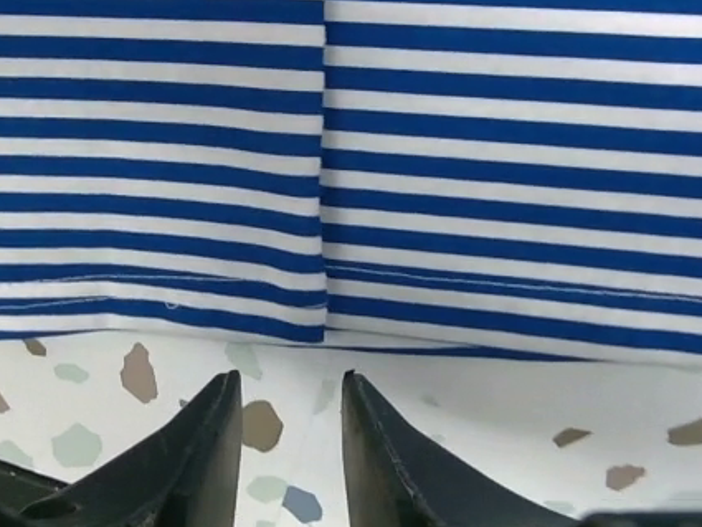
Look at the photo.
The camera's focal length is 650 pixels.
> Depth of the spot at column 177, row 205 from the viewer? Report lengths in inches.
6.9 inches
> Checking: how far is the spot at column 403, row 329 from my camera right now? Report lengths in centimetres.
18.1 centimetres
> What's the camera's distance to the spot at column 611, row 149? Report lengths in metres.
0.159 metres
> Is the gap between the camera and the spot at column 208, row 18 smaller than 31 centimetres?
yes
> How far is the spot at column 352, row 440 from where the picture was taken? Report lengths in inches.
5.0 inches
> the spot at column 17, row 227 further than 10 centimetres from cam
yes
